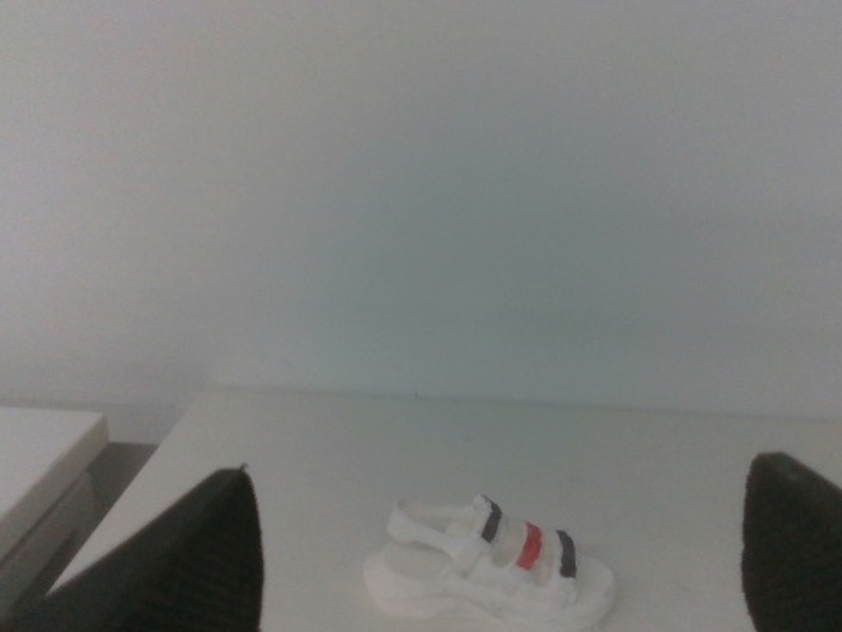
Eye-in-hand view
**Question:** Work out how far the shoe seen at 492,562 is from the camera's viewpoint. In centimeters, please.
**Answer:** About 40.6 centimetres

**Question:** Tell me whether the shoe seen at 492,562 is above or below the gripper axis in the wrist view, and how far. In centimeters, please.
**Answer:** Down: 19.6 centimetres

